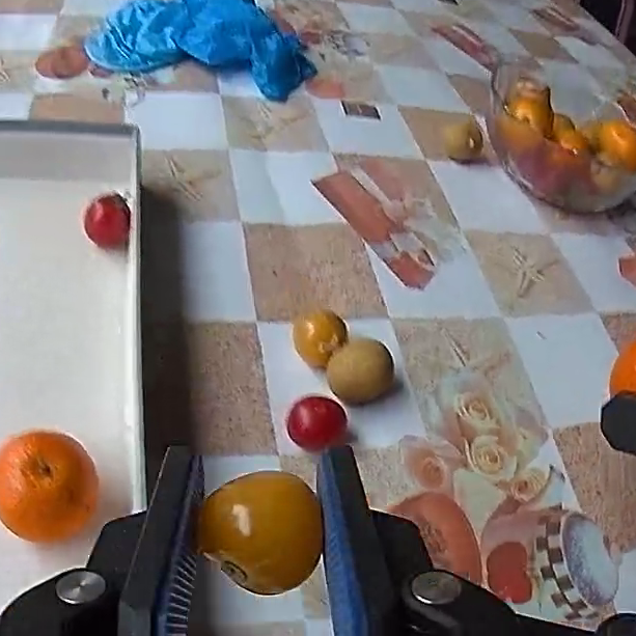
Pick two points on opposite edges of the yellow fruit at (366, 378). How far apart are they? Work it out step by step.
Physical size ≈ 2.6 cm
Endpoints: (341, 348), (381, 396)
Size in pixels = √((381 - 341)² + (396 - 348)²) = 62 px
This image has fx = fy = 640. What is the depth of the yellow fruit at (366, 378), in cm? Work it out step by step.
Depth = focal length × physical size / size in pixels = 640 × 2.6 / 62 = 26.8 cm
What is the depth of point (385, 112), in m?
0.423
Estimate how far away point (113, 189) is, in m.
0.325
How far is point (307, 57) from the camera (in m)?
0.465
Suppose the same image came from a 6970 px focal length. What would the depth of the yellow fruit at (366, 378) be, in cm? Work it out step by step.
Depth = focal length × physical size / size in pixels = 6970 × 2.6 / 62 = 292.3 cm
